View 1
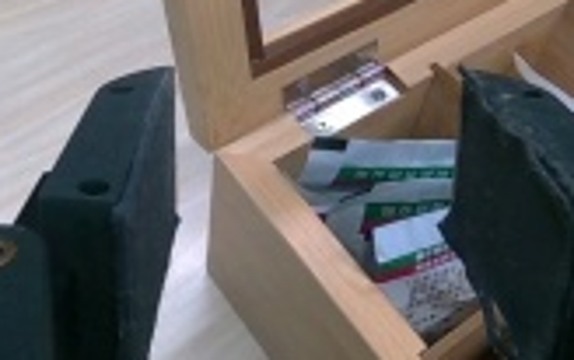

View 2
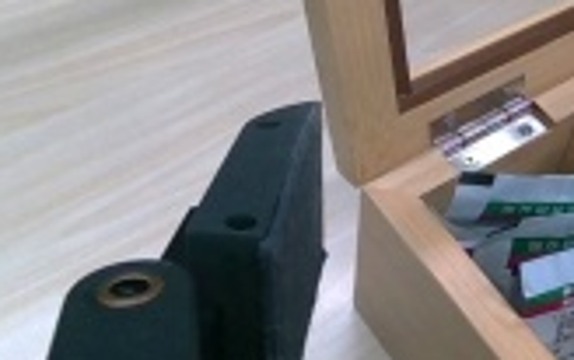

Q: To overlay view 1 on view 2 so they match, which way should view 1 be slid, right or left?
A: Right
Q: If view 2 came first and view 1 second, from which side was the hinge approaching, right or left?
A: Right
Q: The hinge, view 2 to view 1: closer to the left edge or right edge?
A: Left edge
